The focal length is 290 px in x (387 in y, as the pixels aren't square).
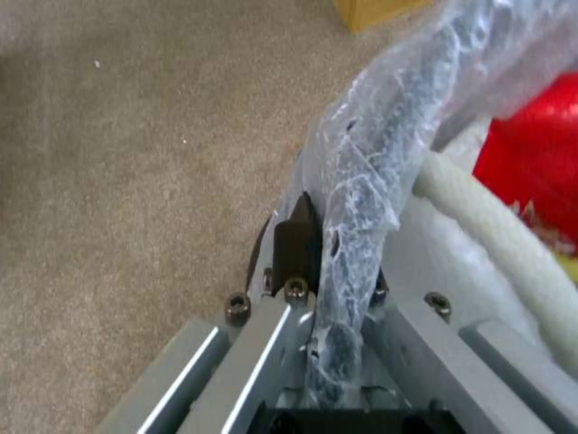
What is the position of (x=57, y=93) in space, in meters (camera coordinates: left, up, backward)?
(0.404, 0.162, -0.502)

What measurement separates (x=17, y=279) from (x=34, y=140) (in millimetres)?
184

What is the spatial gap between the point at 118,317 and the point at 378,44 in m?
0.525

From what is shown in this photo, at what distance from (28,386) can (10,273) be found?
124 mm

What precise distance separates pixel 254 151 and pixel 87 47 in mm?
377

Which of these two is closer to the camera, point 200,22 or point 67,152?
point 67,152

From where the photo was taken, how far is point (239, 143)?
0.455 meters

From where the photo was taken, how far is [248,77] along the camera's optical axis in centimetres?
50.7

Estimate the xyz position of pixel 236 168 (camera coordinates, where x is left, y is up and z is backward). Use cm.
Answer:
(8.0, 5.5, -43.8)

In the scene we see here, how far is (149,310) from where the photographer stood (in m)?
0.361

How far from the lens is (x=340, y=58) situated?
1.708 ft

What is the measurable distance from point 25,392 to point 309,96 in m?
0.476

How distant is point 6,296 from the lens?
0.369 meters

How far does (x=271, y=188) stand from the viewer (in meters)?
0.425

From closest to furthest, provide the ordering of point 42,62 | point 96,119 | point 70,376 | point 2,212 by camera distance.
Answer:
point 70,376, point 2,212, point 96,119, point 42,62

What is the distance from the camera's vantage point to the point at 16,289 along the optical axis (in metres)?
0.373

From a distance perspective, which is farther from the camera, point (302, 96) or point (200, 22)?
point (200, 22)

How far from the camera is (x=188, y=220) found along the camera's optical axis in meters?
0.407

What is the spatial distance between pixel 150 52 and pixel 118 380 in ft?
1.395

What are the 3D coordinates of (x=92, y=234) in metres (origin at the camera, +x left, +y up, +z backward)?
(0.273, -0.017, -0.401)

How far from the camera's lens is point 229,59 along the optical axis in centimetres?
52.5

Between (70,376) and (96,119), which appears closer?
(70,376)

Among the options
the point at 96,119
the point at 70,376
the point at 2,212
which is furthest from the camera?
the point at 96,119
